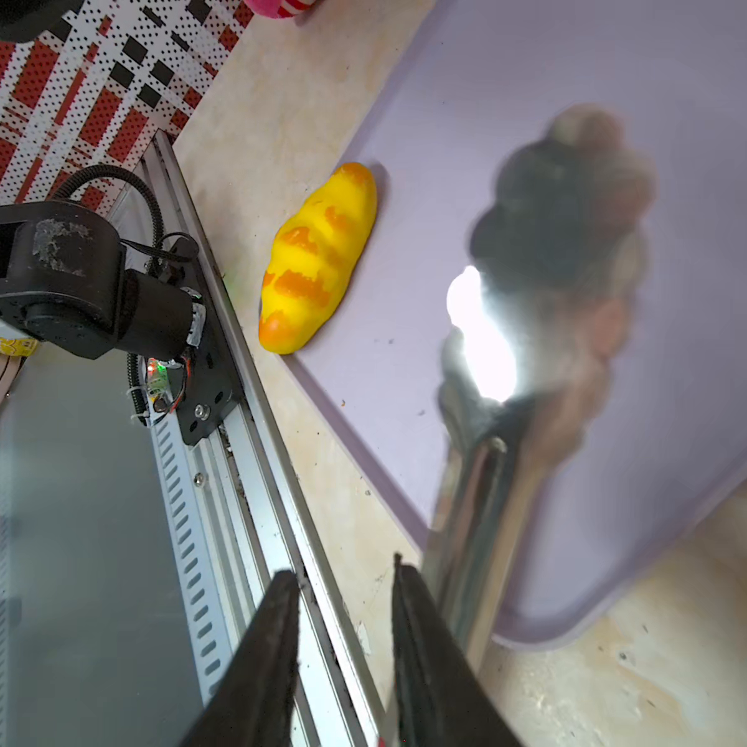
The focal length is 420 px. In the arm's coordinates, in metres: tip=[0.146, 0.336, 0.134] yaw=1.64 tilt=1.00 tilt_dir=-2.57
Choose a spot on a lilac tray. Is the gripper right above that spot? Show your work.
Lilac tray: pixel (741, 193)
Going straight down, the gripper lands at: (500, 571)
Gap right in the image ~ 0.111 m
Gap up in the image ~ 0.129 m
Image right, in the arm's axes = (cos(yaw), sin(yaw)) = (cos(1.64), sin(1.64)) = (-0.069, 0.998)
Image up, in the arm's axes = (-sin(yaw), cos(yaw)) = (-0.998, -0.069)
Move = gap right * image right + gap up * image up = 0.111 * (-0.069, 0.998) + 0.129 * (-0.998, -0.069) = (-0.136, 0.102) m
Goal = tip + move = (0.146, 0.336) + (-0.136, 0.102) = (0.010, 0.438) m
Length of the move = sqrt((-0.136)**2 + 0.102**2) = 0.170 m
Lined up (within 0.02 m)? 0.170 >= 0.02, so no
